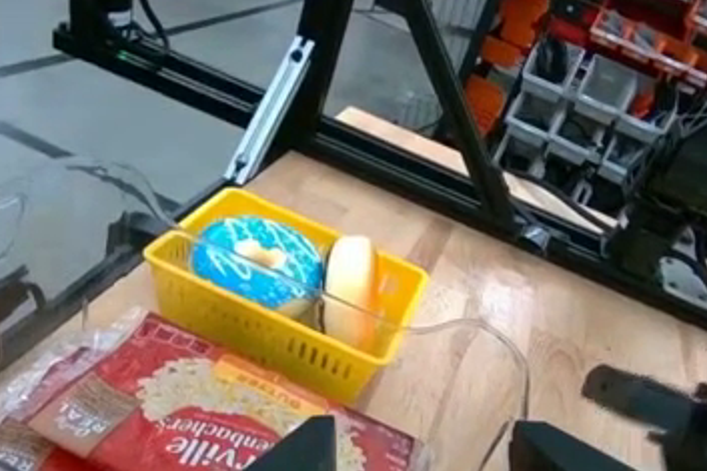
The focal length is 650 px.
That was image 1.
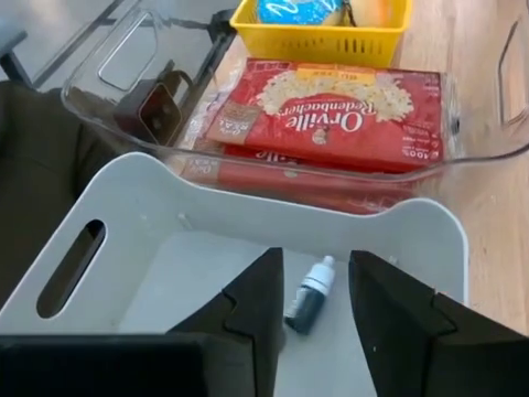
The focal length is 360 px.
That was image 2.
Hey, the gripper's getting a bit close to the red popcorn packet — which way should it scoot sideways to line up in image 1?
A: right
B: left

B

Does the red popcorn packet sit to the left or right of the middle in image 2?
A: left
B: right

B

